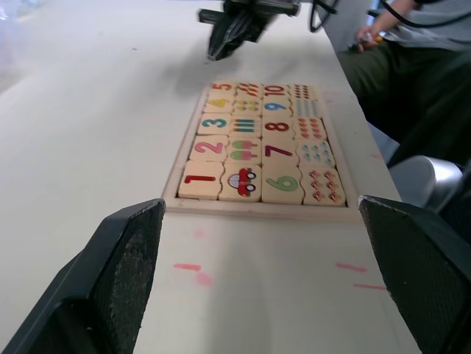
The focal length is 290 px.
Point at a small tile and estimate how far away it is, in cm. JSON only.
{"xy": [241, 181], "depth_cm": 20.8}
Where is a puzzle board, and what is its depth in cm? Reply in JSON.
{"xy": [260, 154], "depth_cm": 23.1}
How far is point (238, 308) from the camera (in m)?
0.14
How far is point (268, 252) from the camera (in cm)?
16.8
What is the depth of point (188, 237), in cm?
17.7
